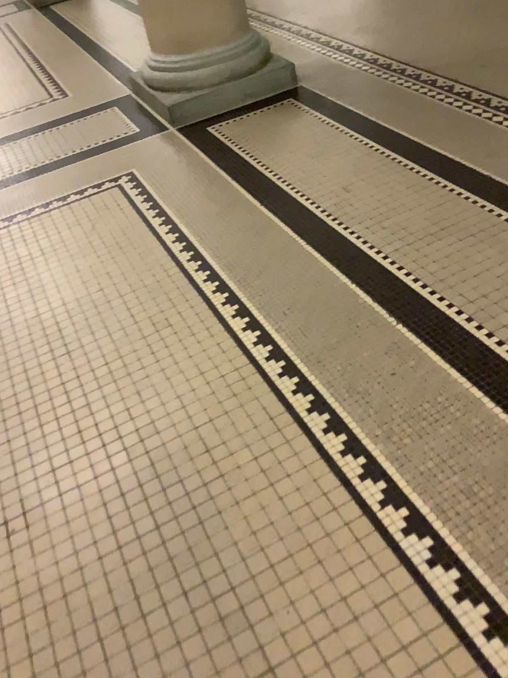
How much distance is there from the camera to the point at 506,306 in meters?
1.78

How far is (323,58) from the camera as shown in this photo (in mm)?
3712

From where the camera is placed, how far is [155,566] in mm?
1385

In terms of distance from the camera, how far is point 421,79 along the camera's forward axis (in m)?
3.21

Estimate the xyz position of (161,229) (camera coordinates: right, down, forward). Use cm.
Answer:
(-36, -42, 248)

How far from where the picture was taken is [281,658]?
1.19m

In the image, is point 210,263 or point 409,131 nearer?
point 210,263

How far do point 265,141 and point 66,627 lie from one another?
2232 mm

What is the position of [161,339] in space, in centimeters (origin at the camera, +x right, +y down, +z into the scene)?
(-28, 0, 197)

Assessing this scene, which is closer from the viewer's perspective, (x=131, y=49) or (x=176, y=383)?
(x=176, y=383)

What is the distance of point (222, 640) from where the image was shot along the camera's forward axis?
124cm

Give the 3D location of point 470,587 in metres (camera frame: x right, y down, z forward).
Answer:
(0.40, 0.46, 1.21)

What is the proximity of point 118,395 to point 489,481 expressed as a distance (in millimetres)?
990

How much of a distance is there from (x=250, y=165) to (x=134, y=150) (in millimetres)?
733

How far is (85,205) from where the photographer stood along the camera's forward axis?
280 cm

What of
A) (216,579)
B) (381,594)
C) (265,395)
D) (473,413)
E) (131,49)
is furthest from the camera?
(131,49)

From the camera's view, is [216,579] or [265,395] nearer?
[216,579]

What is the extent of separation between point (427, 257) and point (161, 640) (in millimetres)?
1347

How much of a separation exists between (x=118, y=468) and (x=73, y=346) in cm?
56

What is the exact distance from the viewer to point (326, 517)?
1391 millimetres

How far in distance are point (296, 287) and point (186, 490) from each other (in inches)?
30.7

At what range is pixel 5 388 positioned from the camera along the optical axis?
1.93 m

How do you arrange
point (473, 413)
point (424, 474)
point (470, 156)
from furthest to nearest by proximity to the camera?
point (470, 156), point (473, 413), point (424, 474)
